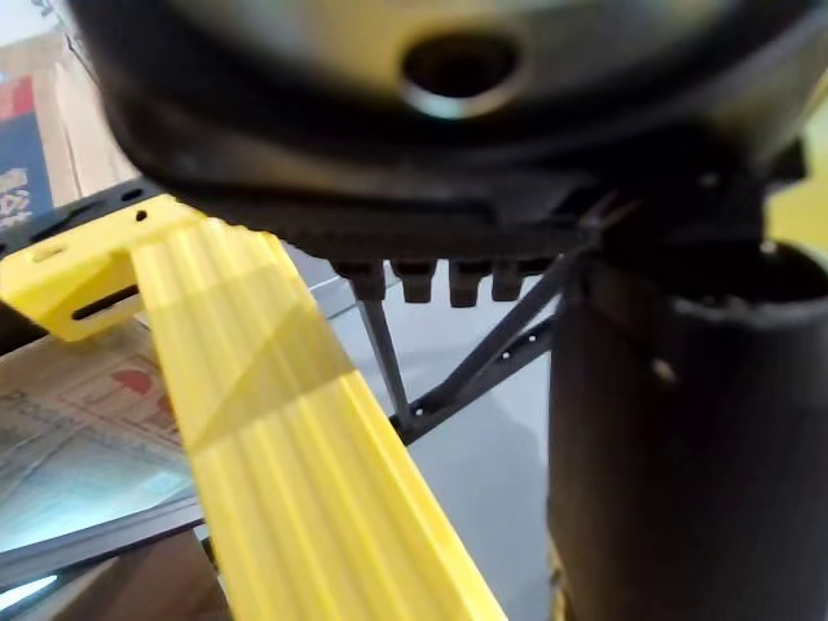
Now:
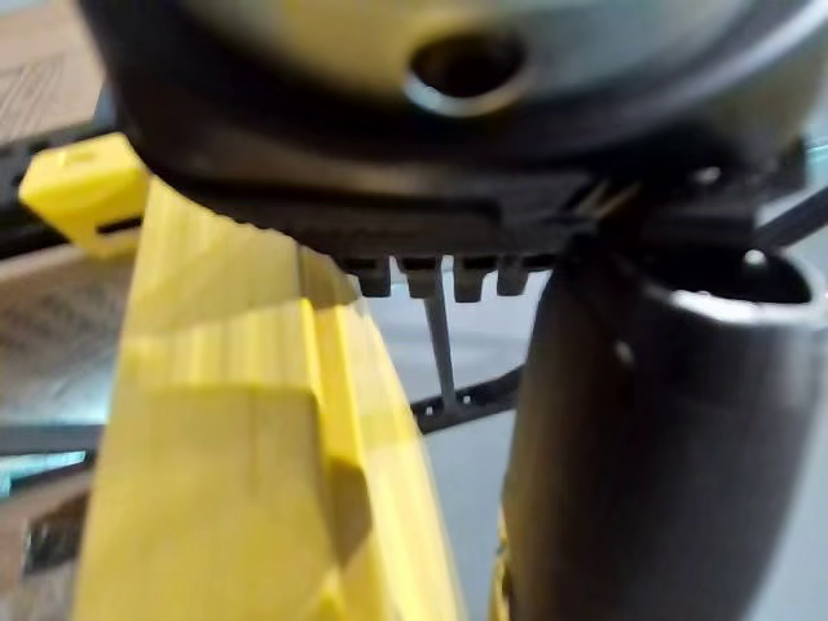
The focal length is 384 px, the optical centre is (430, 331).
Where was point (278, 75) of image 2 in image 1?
on the gripper
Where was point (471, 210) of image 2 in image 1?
on the gripper
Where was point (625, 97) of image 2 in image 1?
on the gripper
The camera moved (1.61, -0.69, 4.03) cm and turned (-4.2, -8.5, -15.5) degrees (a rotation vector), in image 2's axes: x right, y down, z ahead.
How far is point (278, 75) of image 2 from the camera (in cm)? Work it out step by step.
Same point in image 1: it moves with the camera, so can't triangulate
Depth by eye ≈ 4.2 cm
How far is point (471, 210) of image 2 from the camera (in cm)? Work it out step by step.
Same point in image 1: it moves with the camera, so can't triangulate
Depth by eye ≈ 5.3 cm
